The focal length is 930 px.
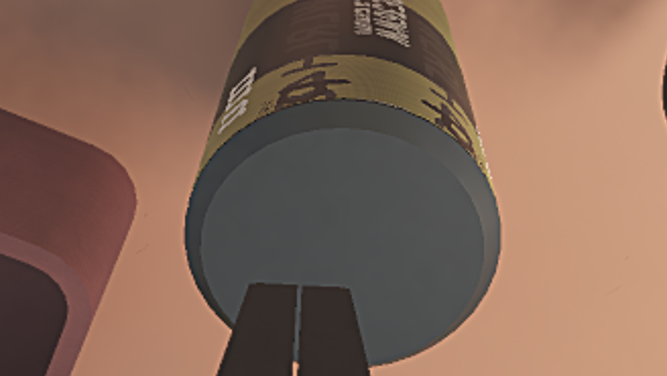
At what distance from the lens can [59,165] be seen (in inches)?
11.68

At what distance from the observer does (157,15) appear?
0.962 feet

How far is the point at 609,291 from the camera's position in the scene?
34.0cm

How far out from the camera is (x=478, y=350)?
0.355 metres

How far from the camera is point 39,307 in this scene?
1.133 feet

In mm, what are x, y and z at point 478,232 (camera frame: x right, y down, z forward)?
(29, 9, 187)

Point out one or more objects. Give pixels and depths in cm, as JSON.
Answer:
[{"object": "can", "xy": [348, 157], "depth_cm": 17.9}]

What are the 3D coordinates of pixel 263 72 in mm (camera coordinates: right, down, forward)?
(-15, -25, 204)

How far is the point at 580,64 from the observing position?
298 mm

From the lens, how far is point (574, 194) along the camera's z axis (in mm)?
321

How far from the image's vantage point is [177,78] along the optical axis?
0.995ft
